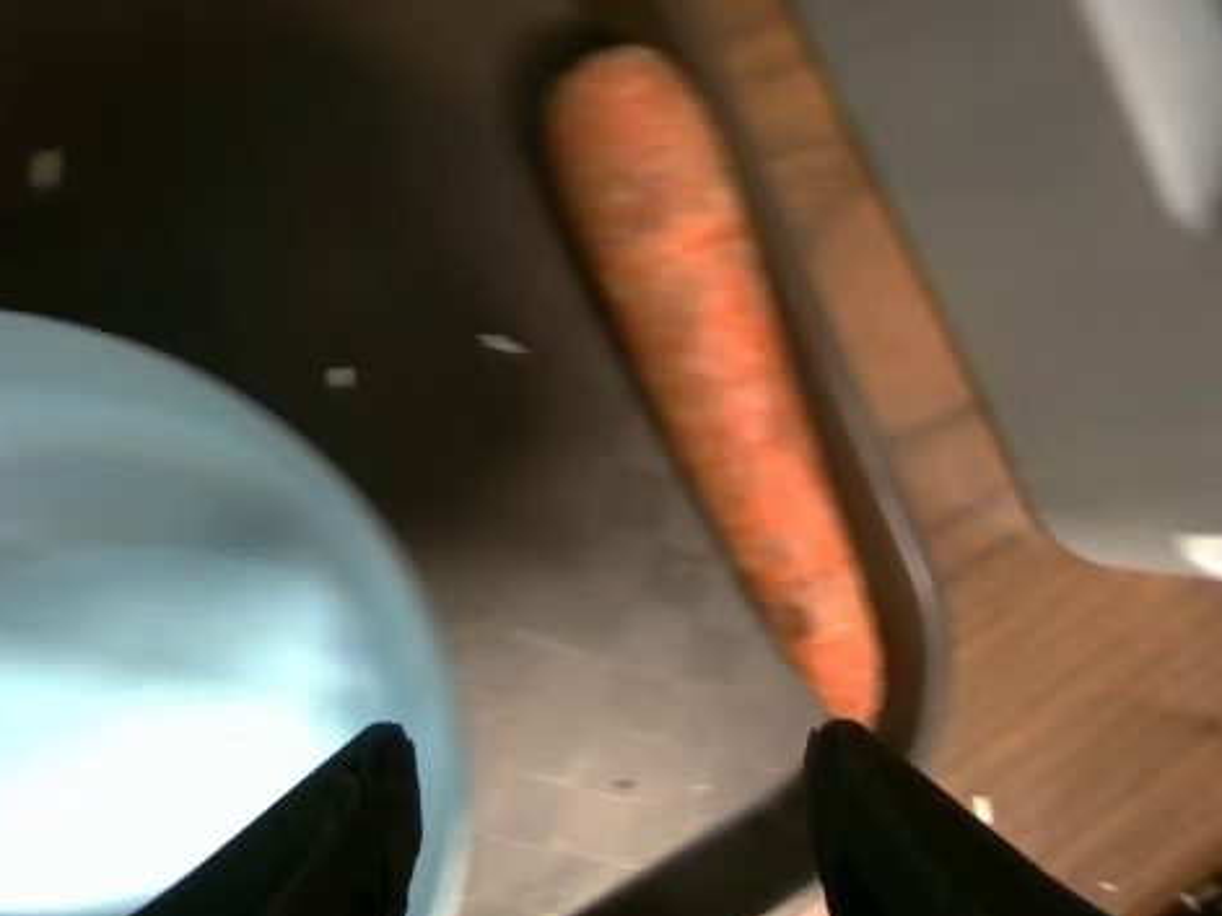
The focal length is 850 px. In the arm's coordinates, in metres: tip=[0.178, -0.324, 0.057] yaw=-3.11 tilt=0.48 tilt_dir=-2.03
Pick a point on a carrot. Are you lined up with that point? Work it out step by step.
Carrot: pixel (636, 154)
Going straight down, the gripper lands at: (519, 639)
Error right in the image ≈ 0.014 m
Error up in the image ≈ 0.081 m
Image right, in the arm's axes = (cos(yaw), sin(yaw)) = (cos(-3.11), sin(-3.11)) = (-1.000, -0.032)
Image up, in the arm's axes = (-sin(yaw), cos(yaw)) = (0.032, -1.000)
Move = error right × image right + error up × image up = 0.014 × (-1.000, -0.032) + 0.081 × (0.032, -1.000) = (-0.011, -0.081) m
New position = tip + move = (0.178, -0.324) + (-0.011, -0.081) = (0.167, -0.405) m
Distance to move = √((-0.011)² + (-0.081)²) = 0.082 m
Lined up (within 0.02 m)? 0.082 ≥ 0.02, so no
